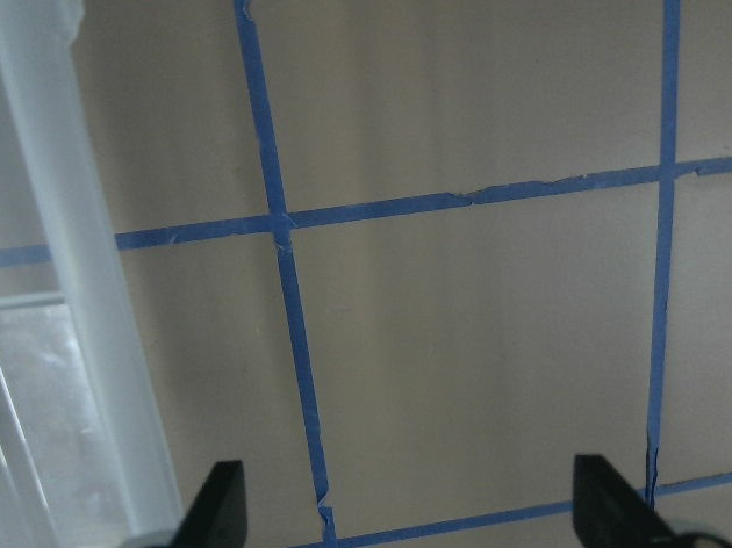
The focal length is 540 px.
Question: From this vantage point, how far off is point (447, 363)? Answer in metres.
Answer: Point (447, 363) sits about 0.356 metres away.

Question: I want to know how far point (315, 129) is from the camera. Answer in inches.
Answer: Estimated at 12.0 inches.

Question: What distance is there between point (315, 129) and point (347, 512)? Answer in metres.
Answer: They're about 0.264 metres apart.

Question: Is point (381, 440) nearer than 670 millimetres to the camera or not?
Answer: yes

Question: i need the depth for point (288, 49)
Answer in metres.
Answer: Depth: 0.291 metres.

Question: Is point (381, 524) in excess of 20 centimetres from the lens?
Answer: yes

